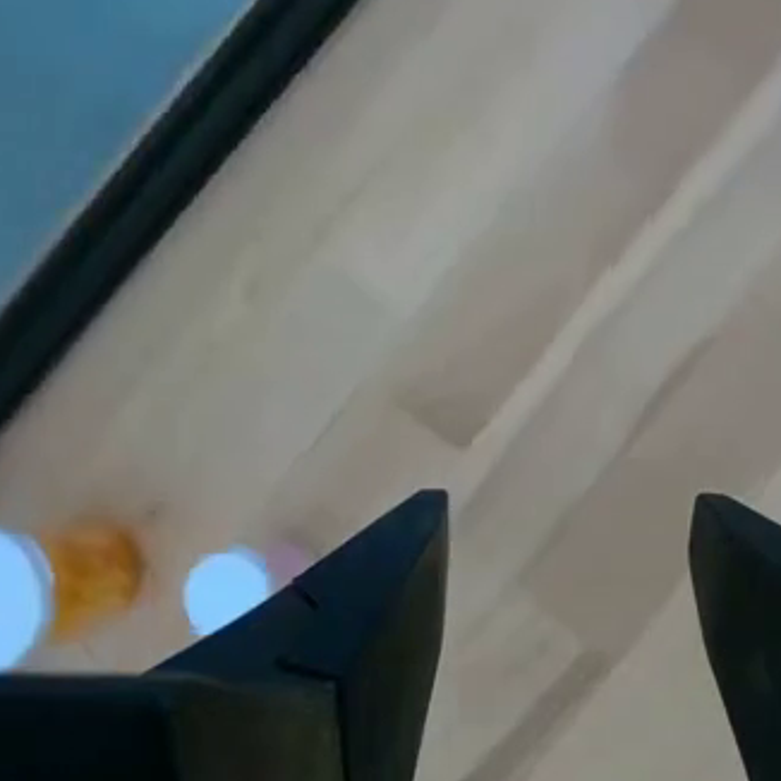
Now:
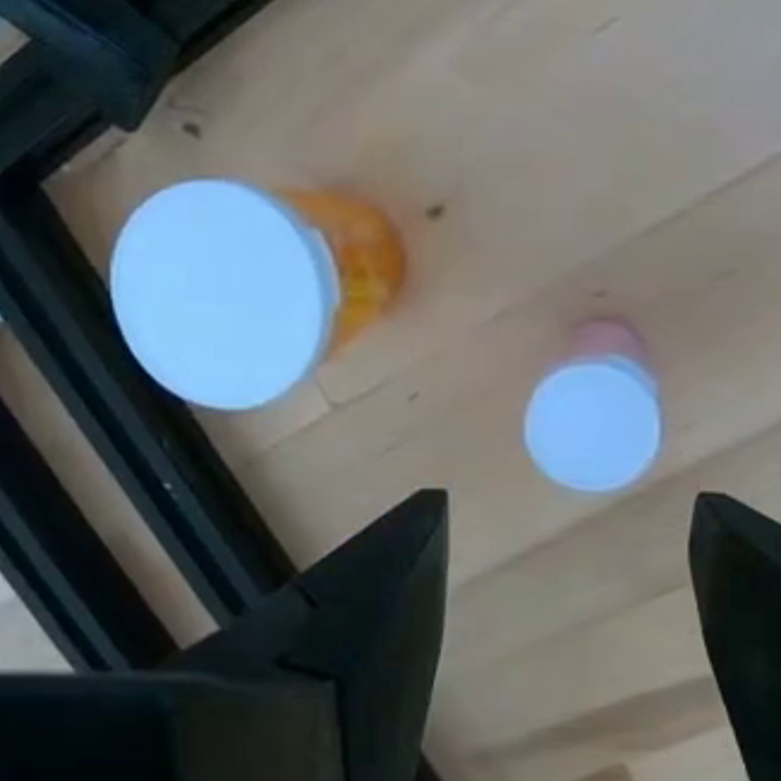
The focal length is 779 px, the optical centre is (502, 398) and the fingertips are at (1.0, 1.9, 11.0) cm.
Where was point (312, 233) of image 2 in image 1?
[30, 544]
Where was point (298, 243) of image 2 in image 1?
[16, 548]
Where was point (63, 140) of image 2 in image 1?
out of view
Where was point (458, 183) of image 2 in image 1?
[163, 487]
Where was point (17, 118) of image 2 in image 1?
out of view
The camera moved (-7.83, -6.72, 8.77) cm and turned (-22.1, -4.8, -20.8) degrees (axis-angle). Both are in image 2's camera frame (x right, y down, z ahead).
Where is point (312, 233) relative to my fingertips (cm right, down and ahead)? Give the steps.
In image 1: (30, 544)
Lens distortion: small
Corrected for the turn = (30, 544) rotated by (22.1, 4.8, 20.8) degrees = (130, 79)
Parallax in x = 130 − 312 = -182 px
Pixels from centre = 130 − 502 = -372 px
Depth = (focal length × move right − pixels from centre × move ahead) ÷ parallax = (779 × (-7.83) − (-372) × 8.77) ÷ (-182) = (-6099.57 − (-3262.44)) ÷ (-182) = -2837.13 ÷ (-182) = 15.6 cm
Right of the camera = (x − centre x) × depth ÷ focal length = (312 − 502) × 15.6 ÷ 779 = -3.8 cm
Down from the camera = (y − centre y) × depth ÷ focal length = (233 − 398) × 15.6 ÷ 779 = -3.3 cm
From the fingertips = (right, down, depth) − fingertips = (-3.8, -3.3, 15.6) − (1.0, 1.9, 11.0) = (-4.8, -5.2, 4.6) cm
Between the fingers? no
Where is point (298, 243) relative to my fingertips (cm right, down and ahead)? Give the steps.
In image 1: (16, 548)
Lens distortion: small
Corrected for the turn = (16, 548) rotated by (22.1, 4.8, 20.8) degrees = (117, 78)
Parallax in x = 117 − 298 = -181 px
Pixels from centre = 117 − 502 = -385 px
Depth = (focal length × move right − pixels from centre × move ahead) ÷ parallax = (779 × (-7.83) − (-385) × 8.77) ÷ (-181) = (-6099.57 − (-3376.45)) ÷ (-181) = -2723.12 ÷ (-181) = 15.0 cm
Right of the camera = (x − centre x) × depth ÷ focal length = (298 − 502) × 15.0 ÷ 779 = -3.9 cm
Down from the camera = (y − centre y) × depth ÷ focal length = (243 − 398) × 15.0 ÷ 779 = -3.0 cm
From the fingertips = (right, down, depth) − fingertips = (-3.9, -3.0, 15.0) − (1.0, 1.9, 11.0) = (-4.9, -4.9, 4.0) cm
Between the fingers? no
